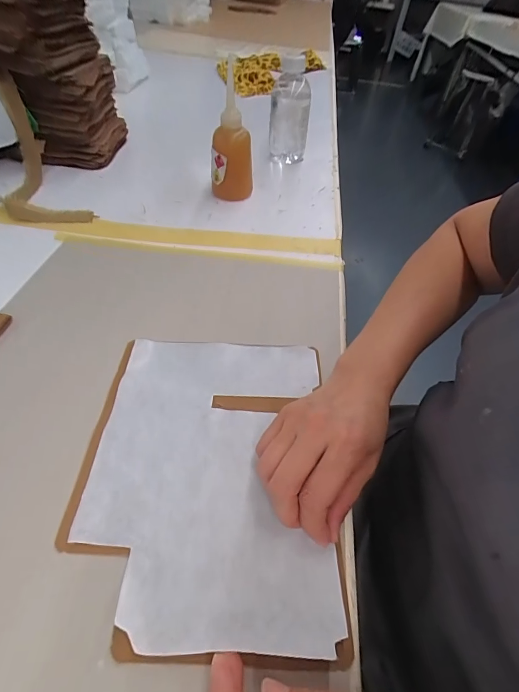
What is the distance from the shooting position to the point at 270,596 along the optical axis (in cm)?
22.7

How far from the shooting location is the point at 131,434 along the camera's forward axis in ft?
0.957

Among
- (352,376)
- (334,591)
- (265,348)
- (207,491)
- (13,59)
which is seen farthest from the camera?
(13,59)

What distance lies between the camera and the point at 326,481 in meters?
0.226

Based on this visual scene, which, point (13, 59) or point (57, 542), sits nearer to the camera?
point (57, 542)

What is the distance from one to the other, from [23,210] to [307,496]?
0.533 metres

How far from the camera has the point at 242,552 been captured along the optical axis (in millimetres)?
243

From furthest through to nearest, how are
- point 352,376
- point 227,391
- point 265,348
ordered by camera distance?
point 265,348, point 227,391, point 352,376

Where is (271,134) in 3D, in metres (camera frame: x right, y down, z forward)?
(0.022, -0.379, 0.645)

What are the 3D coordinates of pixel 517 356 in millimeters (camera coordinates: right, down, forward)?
(140, 6, 195)

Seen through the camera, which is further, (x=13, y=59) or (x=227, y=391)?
(x=13, y=59)

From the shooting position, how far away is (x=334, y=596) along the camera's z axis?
0.744 ft

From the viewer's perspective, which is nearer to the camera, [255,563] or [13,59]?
[255,563]

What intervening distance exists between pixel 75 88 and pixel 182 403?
53.8 centimetres

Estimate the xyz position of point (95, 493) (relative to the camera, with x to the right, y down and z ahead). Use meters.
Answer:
(-0.119, 0.106, 0.260)

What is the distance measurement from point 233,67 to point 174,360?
1.156 metres

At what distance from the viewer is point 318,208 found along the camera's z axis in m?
0.570

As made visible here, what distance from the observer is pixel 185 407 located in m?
0.313

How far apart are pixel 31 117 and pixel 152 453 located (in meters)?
0.573

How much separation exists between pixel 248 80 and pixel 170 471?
1137 millimetres

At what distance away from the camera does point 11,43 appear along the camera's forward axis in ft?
1.554

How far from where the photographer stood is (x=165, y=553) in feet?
0.786

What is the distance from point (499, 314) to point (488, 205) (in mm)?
184
